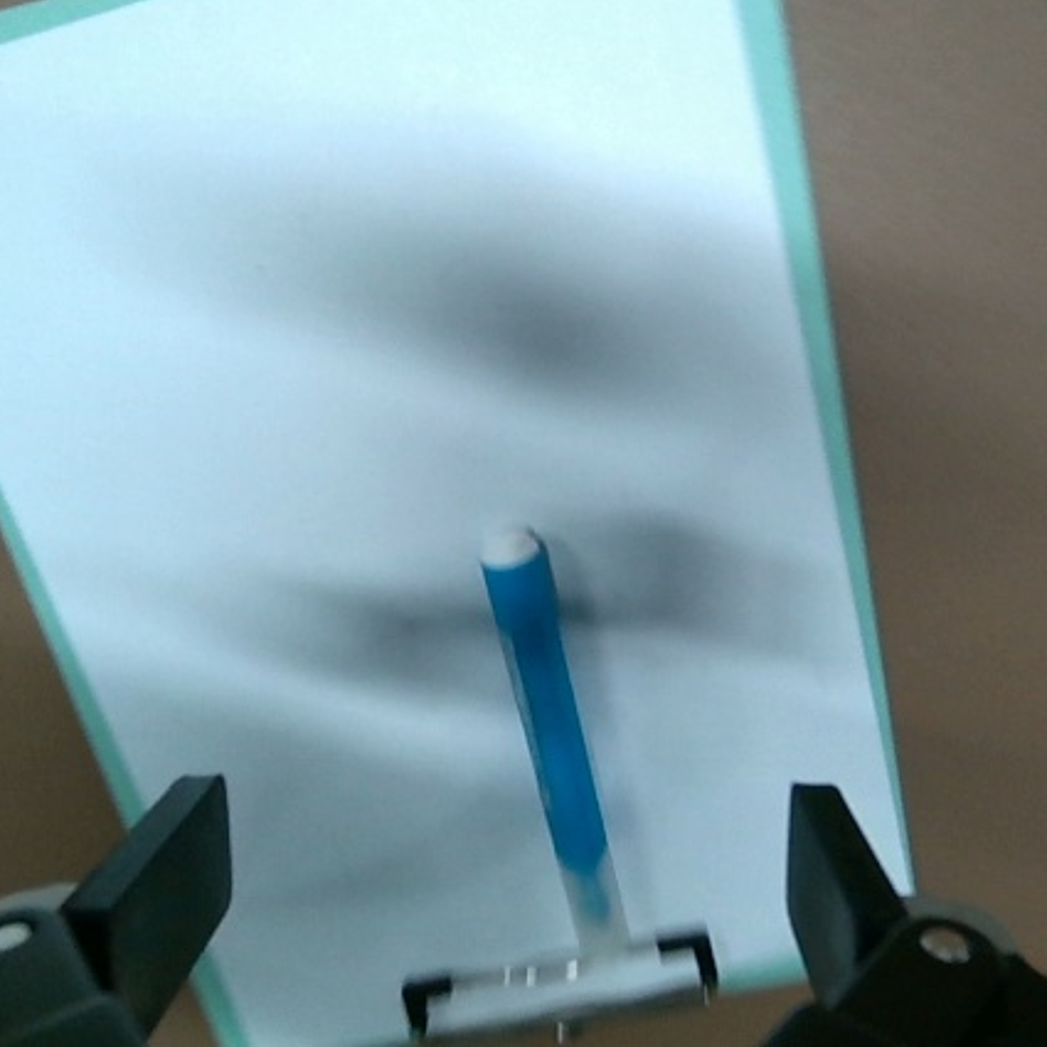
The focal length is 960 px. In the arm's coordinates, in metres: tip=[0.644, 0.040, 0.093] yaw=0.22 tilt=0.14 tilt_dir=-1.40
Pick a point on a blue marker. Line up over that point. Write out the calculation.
Blue marker: at (516, 565)
Going straight down, the gripper lands at: (536, 611)
Error right in the image ≈ -0.004 m
Error up in the image ≈ 0.012 m
Image right, in the arm's axes = (cos(yaw), sin(yaw)) = (cos(0.22), sin(0.22)) = (0.976, 0.218)
Image up, in the arm's axes = (-sin(yaw), cos(yaw)) = (-0.218, 0.976)
Move = error right × image right + error up × image up = -0.004 × (0.976, 0.218) + 0.012 × (-0.218, 0.976) = (-0.007, 0.011) m
Target = tip + move = (0.644, 0.040) + (-0.007, 0.011) = (0.637, 0.051) m
Length of the move = √((-0.007)² + 0.011²) = 0.013 m
Lined up before moving (within 0.02 m)? 0.013 < 0.02, so yes
